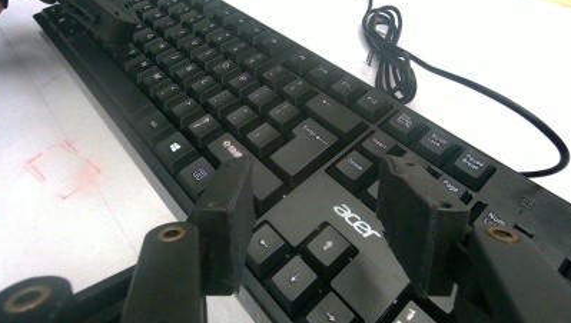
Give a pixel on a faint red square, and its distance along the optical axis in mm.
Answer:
(62, 169), 182 mm

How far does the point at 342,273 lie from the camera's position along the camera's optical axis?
0.123 meters

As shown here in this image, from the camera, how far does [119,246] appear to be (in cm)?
15.1

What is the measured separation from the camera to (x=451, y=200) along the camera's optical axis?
0.072 meters

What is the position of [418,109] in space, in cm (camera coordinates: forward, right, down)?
(20.1, 8.7, -3.4)

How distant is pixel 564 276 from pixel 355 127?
0.343ft

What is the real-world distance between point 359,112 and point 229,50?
0.099 meters

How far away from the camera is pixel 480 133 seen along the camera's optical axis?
0.187 m

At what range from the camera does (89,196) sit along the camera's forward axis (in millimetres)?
169

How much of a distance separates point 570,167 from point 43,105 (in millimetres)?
334

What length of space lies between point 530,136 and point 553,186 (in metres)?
0.035

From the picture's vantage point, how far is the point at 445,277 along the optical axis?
73 mm

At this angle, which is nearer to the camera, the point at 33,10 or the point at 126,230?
the point at 126,230

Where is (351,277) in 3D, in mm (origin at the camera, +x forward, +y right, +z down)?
(122, 26, 46)

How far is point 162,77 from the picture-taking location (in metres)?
0.198

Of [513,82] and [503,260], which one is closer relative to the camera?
[503,260]

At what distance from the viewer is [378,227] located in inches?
5.25
